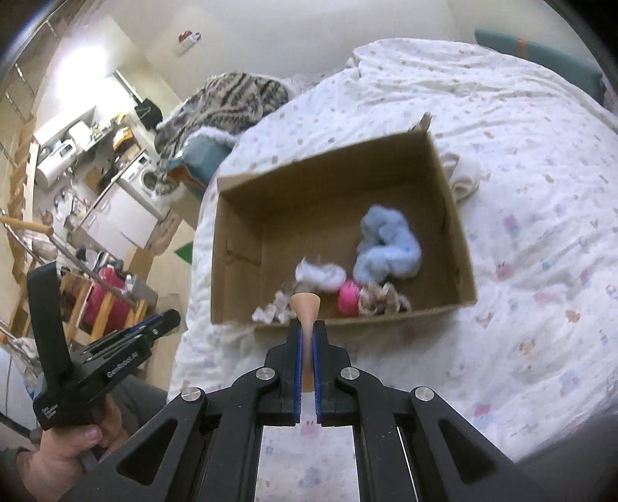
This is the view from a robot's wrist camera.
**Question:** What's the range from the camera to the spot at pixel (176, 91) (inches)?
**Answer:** 48.5 inches

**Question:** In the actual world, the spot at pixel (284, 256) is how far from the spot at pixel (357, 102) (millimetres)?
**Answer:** 690 millimetres

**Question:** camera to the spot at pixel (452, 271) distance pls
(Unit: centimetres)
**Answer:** 23.4 centimetres

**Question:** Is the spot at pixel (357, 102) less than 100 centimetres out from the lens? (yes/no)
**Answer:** yes

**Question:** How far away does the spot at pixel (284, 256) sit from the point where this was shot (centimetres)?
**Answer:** 36.5 centimetres

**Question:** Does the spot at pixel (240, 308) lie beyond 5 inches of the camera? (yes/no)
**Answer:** yes

